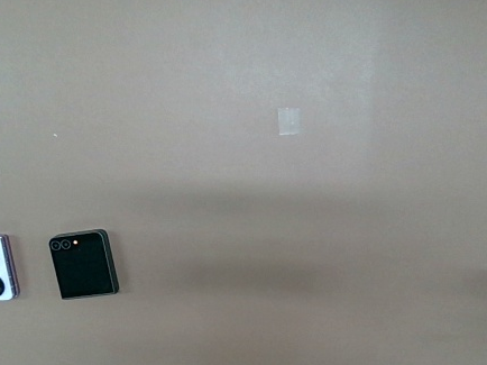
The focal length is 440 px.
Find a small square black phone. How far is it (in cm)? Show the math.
Position in the image: (82, 256)
Endpoints: (76, 233), (90, 295)
Span in the image = √((90 - 76)² + (295 - 233)²) = 64 px
Real span ≈ 8.2 cm
Depth = focal length × real span / span in the image = 440 × 8.2 / 64 = 56.4 cm
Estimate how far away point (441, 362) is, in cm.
55.1
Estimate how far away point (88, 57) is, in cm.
49.4
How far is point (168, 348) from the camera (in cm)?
57.3
